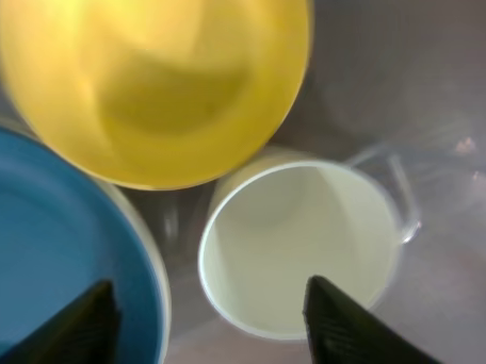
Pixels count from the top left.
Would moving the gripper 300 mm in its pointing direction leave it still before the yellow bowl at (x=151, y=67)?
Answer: No.
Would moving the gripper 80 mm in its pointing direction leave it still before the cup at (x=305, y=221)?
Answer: Yes.
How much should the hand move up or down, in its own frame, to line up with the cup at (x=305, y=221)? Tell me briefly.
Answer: Move the gripper 49 mm down.
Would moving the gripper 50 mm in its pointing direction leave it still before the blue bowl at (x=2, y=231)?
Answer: Yes.
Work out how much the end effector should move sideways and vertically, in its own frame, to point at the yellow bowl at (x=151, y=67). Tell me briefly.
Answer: Move 33 mm left and 42 mm up.
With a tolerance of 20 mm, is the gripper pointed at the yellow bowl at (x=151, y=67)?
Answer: No.
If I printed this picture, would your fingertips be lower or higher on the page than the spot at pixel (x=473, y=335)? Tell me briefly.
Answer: The fingertips are higher in the picture.
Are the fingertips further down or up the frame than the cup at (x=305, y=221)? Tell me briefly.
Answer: The fingertips are further down in the frame.
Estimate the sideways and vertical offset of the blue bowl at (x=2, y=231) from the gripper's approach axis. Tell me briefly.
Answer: It's 122 mm left and 45 mm down.
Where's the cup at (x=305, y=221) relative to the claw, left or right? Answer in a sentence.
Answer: Aligning the TCP with the cup at (x=305, y=221) requires a shift to the right.
